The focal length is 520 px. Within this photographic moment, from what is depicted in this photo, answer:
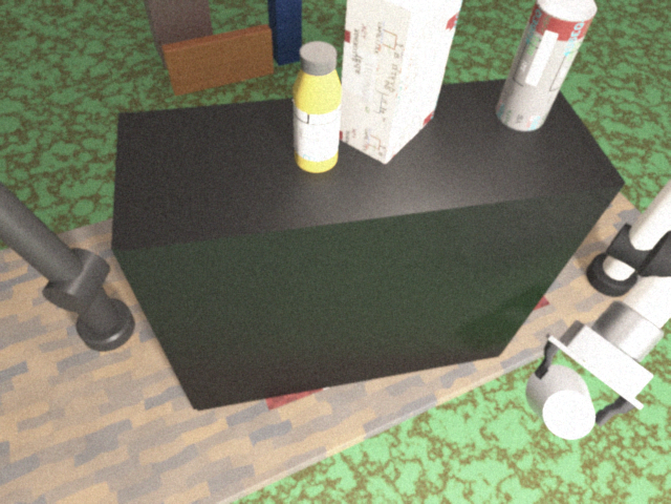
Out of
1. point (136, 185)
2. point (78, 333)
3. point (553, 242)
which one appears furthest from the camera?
point (78, 333)

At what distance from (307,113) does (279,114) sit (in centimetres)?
11.2

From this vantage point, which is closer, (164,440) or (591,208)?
(591,208)

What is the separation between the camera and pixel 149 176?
1.628 feet

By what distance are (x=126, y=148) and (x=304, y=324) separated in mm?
277

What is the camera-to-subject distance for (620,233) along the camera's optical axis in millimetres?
856

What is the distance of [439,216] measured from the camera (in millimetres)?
499

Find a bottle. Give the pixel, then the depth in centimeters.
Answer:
(317, 108), 44.8 centimeters

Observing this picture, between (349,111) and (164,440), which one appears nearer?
(349,111)

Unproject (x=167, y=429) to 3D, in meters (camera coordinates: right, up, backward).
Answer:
(-0.246, -0.259, -0.757)

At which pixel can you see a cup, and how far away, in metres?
(561, 401), 0.575 metres

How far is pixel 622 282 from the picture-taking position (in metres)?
0.907

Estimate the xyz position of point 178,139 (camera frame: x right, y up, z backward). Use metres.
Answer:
(-0.160, 0.115, -0.528)

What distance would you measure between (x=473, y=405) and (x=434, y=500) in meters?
0.307

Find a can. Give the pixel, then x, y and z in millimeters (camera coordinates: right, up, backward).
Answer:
(543, 61), at (196, 180, -490)

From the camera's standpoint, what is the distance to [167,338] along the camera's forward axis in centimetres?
58.1

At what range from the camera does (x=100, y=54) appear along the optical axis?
2536 millimetres

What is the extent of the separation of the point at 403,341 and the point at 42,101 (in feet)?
7.432

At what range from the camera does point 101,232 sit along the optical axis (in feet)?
3.145

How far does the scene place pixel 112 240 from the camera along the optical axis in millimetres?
450
